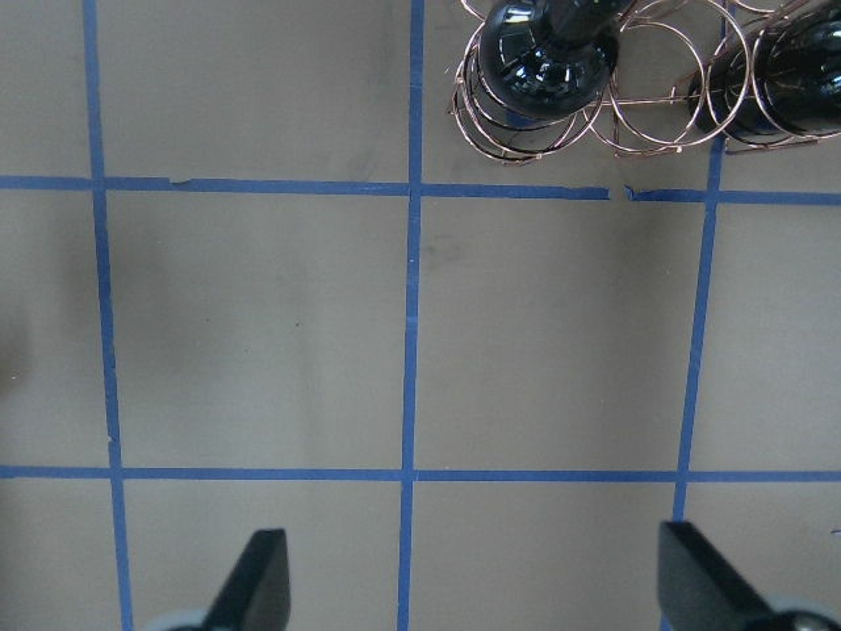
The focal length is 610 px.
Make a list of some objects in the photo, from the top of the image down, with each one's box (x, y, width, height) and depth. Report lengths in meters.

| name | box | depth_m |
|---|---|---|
| dark wine bottle | [478, 0, 154, 120] | 0.293 |
| dark wine bottle | [696, 0, 145, 142] | 0.334 |

